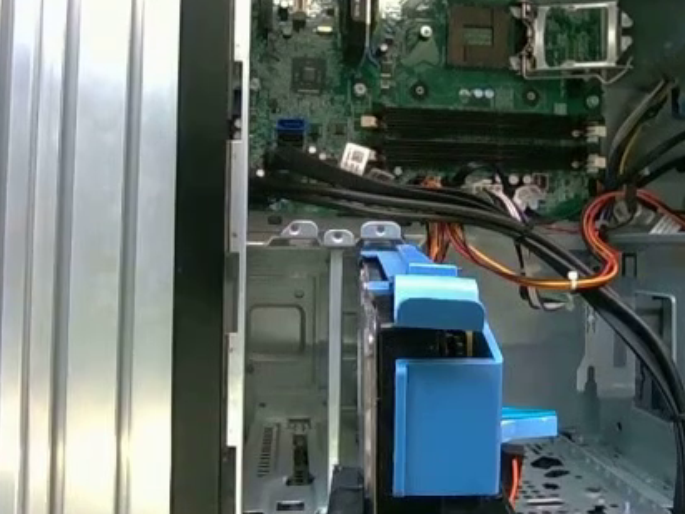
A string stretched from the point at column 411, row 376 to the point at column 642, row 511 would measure 9.7 in.
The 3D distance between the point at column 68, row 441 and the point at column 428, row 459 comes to 14.2 in.
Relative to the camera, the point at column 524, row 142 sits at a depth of 16.6 in.
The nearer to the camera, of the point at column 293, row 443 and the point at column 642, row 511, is the point at column 642, row 511.
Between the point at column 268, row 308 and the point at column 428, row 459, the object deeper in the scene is the point at column 268, row 308.
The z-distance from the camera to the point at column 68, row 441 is 16.6 in.
